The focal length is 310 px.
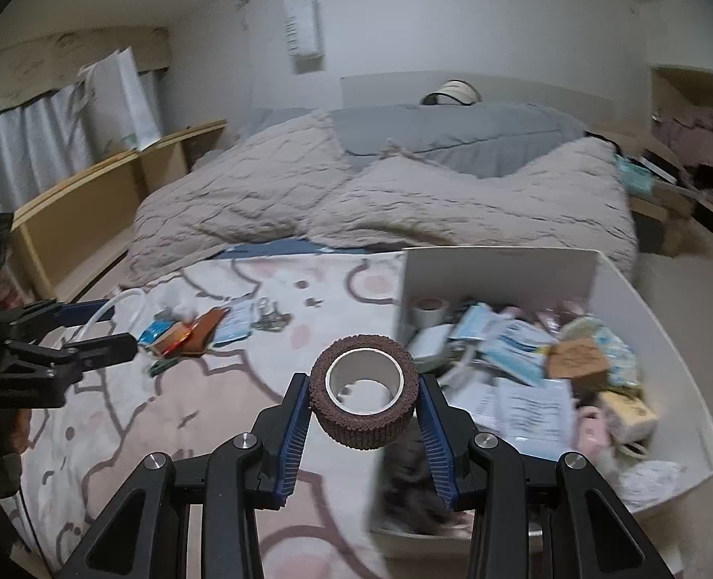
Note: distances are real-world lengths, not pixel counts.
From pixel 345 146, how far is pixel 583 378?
0.849 metres

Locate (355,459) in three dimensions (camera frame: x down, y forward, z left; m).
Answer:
(0.159, 0.260, 0.002)

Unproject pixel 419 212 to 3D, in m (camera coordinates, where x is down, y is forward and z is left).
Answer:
(-0.142, 0.550, -0.114)

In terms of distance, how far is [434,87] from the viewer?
3.225 feet

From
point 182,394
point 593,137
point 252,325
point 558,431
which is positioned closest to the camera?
point 558,431

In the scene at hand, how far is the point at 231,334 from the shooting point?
0.436m

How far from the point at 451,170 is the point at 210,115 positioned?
114.8 centimetres

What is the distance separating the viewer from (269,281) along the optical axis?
54.5cm

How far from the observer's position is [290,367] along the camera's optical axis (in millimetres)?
370

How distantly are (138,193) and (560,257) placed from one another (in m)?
1.419

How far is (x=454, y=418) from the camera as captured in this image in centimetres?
8.3

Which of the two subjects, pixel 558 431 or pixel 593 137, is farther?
pixel 593 137

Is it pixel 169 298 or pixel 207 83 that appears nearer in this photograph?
pixel 169 298

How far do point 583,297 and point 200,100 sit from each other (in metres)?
1.613

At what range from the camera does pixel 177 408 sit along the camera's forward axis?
1.068 feet

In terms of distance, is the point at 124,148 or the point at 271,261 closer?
the point at 271,261

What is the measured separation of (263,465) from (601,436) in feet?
0.747

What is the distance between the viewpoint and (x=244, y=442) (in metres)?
0.071

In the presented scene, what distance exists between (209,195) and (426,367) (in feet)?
2.256

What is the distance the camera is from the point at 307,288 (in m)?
0.510

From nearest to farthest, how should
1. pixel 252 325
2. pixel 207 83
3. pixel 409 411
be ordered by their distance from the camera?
pixel 409 411, pixel 252 325, pixel 207 83

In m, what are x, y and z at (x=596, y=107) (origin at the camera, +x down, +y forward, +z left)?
(-0.780, 0.830, -0.988)

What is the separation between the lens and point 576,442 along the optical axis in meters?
0.167
